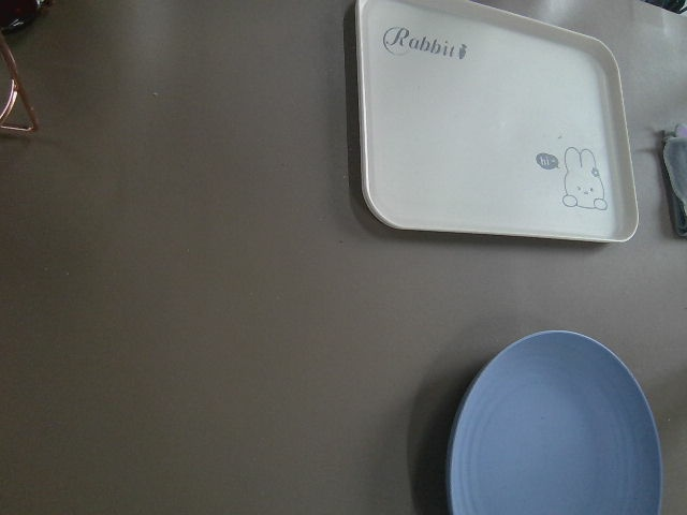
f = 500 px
please estimate depth for the spot at <212, 177>
Measure in cm. A rough figure will do.

Around 35cm.

please estimate depth for the spot at <555, 346>
Measure in cm. A rough figure will do.

Around 42cm.

please estimate depth for the spot at <525, 98>
Measure in cm. A rough figure will do.

Around 48cm.

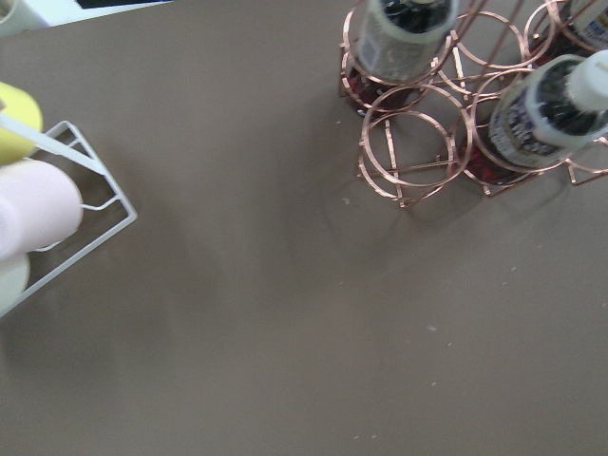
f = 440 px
please estimate depth for the spot at <507, 432>
Measure in cm. A rough figure will do.

Around 43cm.

please estimate depth for the spot at <241, 14>
Measure in cm. A rough figure will do.

Around 49cm.

please estimate depth for the spot at <295, 342>
Measure in cm. A rough figure will do.

Around 45cm.

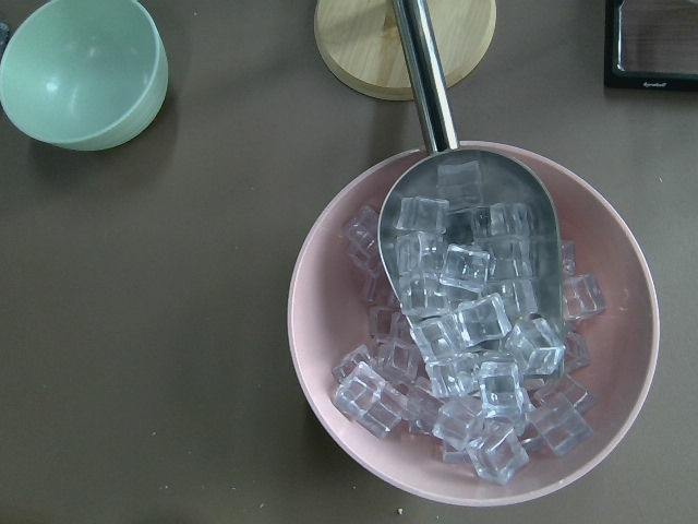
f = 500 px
please estimate depth for the spot at <329, 358>
Measure in cm. A rough figure will do.

Around 32cm.

please estimate depth for the spot at <139, 431>
Measure in cm. A rough figure will do.

Around 38cm.

please estimate depth for the spot at <194, 435>
Measure in cm. A rough figure will do.

Around 37cm.

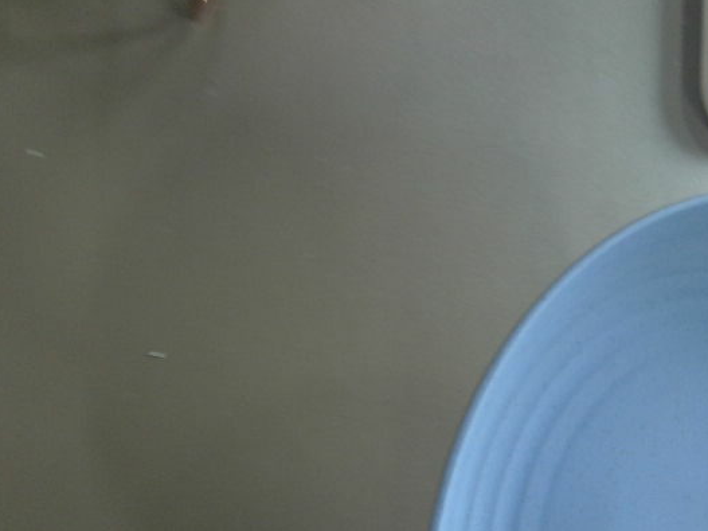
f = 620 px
please estimate depth for the spot at <117, 340>
Measure in cm. A rough figure will do.

Around 22cm.

please estimate depth for the spot at <621, 518>
Measure in cm. A rough figure will do.

Around 19cm.

please estimate depth for the spot at <540, 125>
Measure in cm. A rough figure will do.

Around 30cm.

